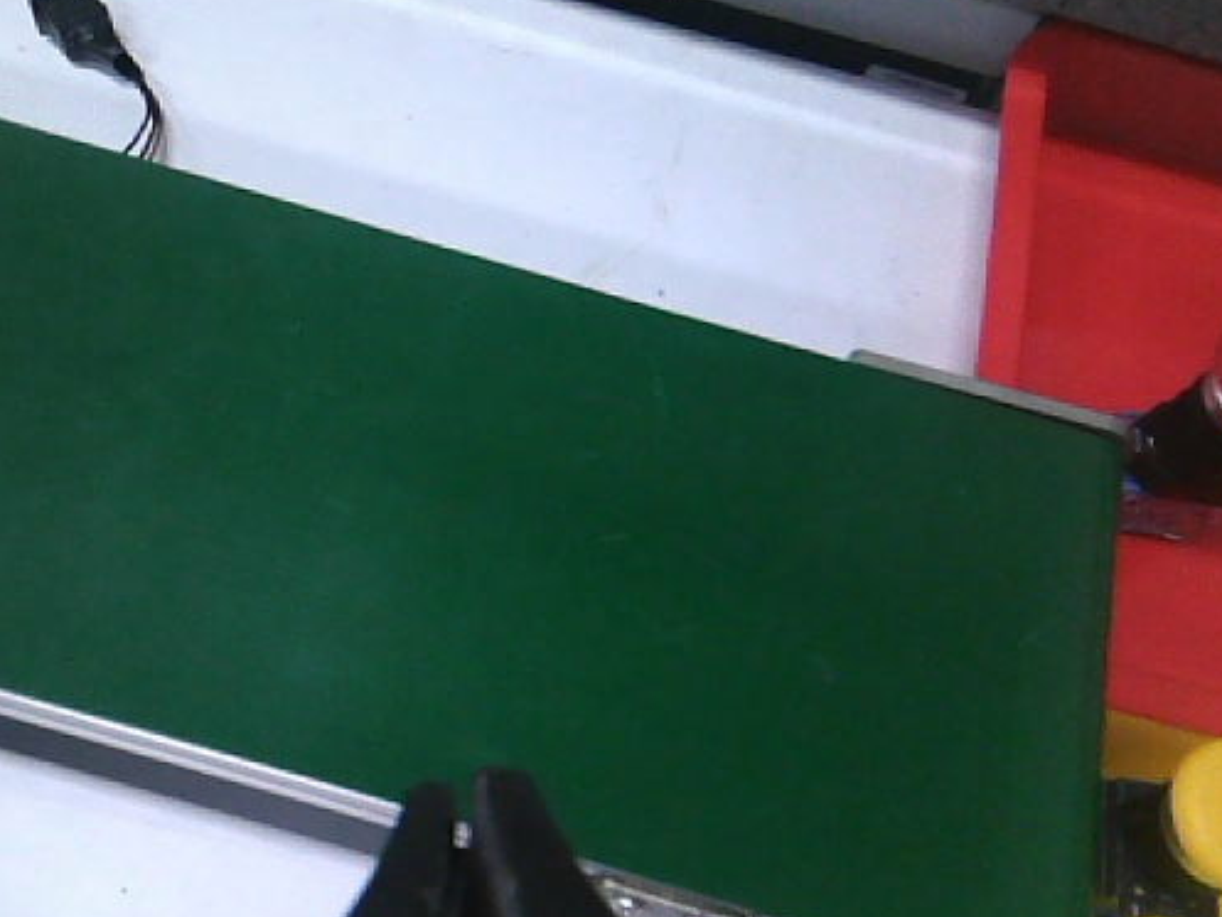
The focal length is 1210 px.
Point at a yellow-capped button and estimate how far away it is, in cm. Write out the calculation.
Location: (1213, 783)
Edges: (1212, 741), (1212, 883)
Apparent size = 883 - 741 = 142 px
Physical size ~ 3.2 cm
Distance = focal length * physical size / apparent size = 1210 * 3.2 / 142 = 27.3 cm
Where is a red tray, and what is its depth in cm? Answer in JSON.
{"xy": [1119, 271], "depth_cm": 42.4}
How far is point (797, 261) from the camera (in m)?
0.418
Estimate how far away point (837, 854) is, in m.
0.269
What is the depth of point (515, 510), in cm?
29.5
